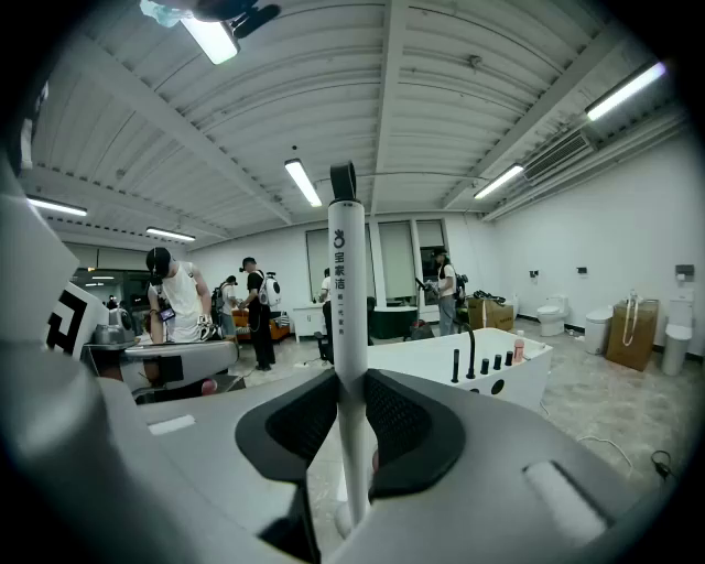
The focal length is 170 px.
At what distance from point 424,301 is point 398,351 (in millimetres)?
2671

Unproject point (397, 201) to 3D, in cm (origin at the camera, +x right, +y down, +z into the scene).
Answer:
(94.7, -178.5, 326.9)

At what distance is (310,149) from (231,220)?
2605 millimetres

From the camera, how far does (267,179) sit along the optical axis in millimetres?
2076

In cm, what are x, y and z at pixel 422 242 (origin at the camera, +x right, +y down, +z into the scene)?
(163.3, -97.6, 366.4)

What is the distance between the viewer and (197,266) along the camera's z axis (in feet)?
12.371

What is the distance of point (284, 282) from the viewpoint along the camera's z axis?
3676 millimetres

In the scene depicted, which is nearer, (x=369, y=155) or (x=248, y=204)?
(x=369, y=155)

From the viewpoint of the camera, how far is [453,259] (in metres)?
3.440

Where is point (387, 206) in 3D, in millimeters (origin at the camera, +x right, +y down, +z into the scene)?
(755, -1711, 3405)

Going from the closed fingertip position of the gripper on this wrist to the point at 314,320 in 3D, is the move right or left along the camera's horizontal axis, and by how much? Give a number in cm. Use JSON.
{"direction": "left", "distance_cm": 76.0}

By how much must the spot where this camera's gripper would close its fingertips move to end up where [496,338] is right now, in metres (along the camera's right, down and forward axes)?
(1.231, 0.410, 1.014)

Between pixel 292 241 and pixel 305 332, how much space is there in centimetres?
206.5

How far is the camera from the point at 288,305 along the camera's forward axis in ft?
12.033

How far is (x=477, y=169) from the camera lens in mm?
1920

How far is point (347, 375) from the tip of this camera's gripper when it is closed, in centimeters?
1.3

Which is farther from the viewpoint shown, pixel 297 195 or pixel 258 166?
pixel 297 195

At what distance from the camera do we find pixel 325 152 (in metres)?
1.776

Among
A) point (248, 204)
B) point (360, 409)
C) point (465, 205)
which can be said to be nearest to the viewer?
point (360, 409)

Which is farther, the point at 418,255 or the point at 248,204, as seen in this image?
the point at 418,255

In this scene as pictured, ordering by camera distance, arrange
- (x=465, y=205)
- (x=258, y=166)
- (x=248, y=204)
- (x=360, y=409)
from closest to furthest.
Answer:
(x=360, y=409)
(x=258, y=166)
(x=248, y=204)
(x=465, y=205)

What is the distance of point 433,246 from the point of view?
3.646m

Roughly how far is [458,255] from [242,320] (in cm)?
510.9

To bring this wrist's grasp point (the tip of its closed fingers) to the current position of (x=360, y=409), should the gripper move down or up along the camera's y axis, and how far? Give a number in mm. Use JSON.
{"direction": "down", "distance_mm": 32}

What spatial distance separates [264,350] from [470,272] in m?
4.375

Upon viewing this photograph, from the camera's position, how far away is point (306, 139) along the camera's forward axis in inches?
59.41

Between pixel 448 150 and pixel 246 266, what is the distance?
10.830ft
